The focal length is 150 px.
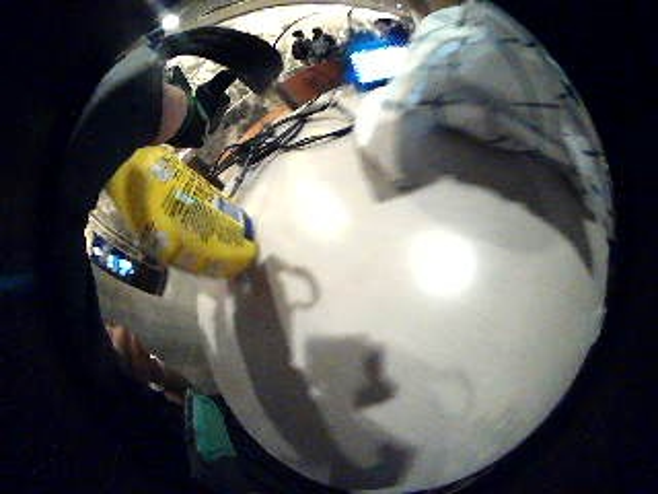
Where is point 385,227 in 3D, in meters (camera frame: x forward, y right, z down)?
(0.109, 0.037, -0.008)

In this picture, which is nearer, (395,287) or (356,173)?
(395,287)

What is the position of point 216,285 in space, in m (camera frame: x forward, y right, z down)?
(0.153, -0.140, 0.056)

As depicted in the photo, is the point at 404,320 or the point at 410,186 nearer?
the point at 404,320

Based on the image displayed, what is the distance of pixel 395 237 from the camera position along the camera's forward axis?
0.10 m

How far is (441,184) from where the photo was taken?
0.11 metres

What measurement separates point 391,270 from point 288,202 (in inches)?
4.98

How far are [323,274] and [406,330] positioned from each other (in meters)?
0.07

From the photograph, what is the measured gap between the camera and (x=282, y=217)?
158 mm

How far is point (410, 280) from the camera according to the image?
0.285ft

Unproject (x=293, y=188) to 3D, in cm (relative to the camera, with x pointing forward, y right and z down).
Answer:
(17.5, -4.8, -5.8)

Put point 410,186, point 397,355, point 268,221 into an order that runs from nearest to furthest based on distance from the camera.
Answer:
point 397,355
point 410,186
point 268,221

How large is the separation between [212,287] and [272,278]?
10.3 centimetres

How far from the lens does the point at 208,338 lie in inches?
4.85

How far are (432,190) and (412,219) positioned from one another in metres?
0.03

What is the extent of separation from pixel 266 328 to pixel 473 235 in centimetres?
16.7

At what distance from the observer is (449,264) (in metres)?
0.08

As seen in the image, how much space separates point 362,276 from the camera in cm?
9.9

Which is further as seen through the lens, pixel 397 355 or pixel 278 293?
pixel 278 293

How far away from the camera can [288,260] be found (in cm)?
12.8

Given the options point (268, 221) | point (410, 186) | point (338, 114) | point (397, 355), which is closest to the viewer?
point (397, 355)

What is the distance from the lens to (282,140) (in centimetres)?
23.6

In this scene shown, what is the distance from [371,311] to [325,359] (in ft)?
0.14
